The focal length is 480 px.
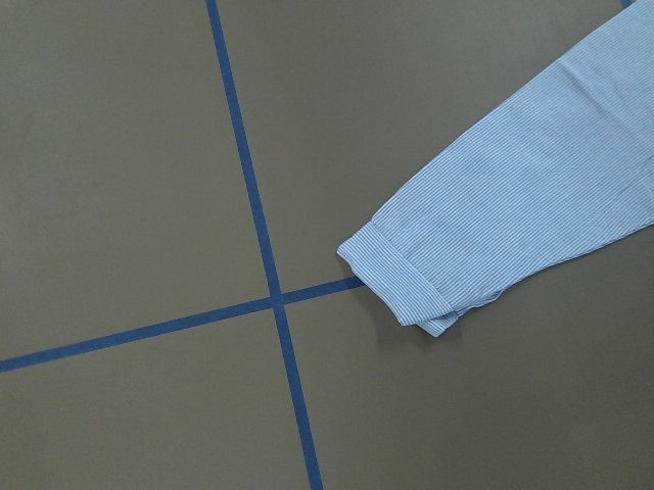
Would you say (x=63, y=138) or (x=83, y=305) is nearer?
(x=83, y=305)

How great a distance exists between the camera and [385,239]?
423 millimetres

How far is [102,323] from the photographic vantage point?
1.369 ft

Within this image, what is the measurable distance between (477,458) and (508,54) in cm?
37.2

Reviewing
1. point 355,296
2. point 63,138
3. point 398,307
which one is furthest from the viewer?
point 63,138

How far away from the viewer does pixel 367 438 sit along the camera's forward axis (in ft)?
1.306

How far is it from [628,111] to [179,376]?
1.568 feet

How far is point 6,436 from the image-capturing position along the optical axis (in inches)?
15.77

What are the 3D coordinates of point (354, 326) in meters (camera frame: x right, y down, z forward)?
(0.023, 0.069, 0.415)

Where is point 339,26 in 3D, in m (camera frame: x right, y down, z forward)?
(0.012, -0.218, 0.466)

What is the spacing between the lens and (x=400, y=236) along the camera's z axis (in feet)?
1.391

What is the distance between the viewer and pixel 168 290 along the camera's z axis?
0.422 meters

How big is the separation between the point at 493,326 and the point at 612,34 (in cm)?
31.1

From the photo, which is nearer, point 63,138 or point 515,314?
point 515,314

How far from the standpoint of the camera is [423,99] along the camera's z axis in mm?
452

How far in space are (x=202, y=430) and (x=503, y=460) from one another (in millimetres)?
252

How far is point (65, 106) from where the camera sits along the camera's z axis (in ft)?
1.491

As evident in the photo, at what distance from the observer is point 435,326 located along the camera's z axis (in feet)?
1.298

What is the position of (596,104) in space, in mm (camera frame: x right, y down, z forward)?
(254, -136, 448)

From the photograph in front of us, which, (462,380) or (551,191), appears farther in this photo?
(551,191)

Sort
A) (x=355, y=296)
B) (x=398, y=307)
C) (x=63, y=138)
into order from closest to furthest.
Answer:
(x=398, y=307)
(x=355, y=296)
(x=63, y=138)

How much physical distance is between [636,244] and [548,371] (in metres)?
0.141

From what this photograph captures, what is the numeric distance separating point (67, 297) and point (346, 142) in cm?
28.8
